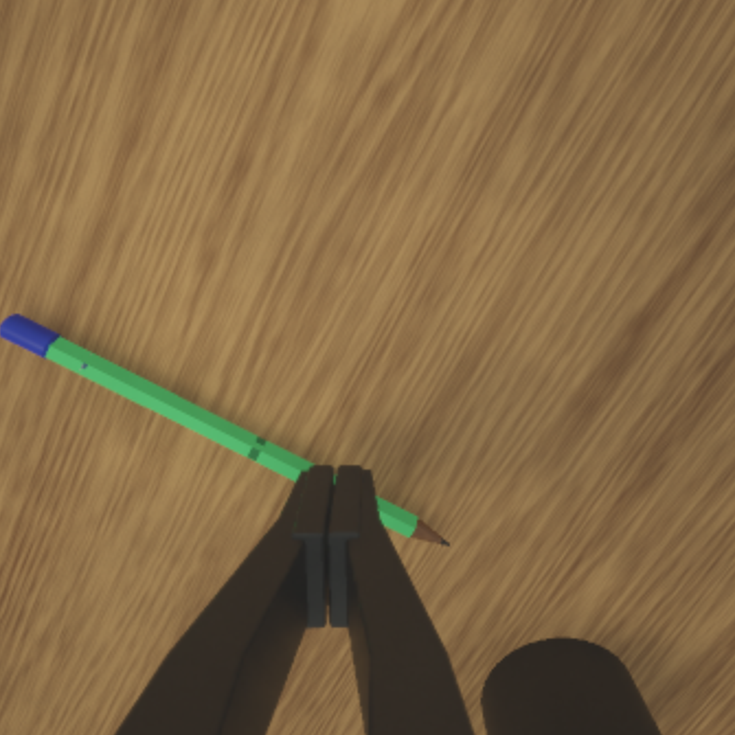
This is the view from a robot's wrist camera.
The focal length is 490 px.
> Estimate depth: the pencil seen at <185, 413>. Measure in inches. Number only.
5.5
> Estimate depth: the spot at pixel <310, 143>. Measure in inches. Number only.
4.8
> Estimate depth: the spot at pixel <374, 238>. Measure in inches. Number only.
5.1
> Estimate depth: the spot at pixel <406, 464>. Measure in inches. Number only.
5.9
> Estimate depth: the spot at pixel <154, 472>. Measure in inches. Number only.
6.1
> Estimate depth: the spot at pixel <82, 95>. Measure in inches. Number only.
4.8
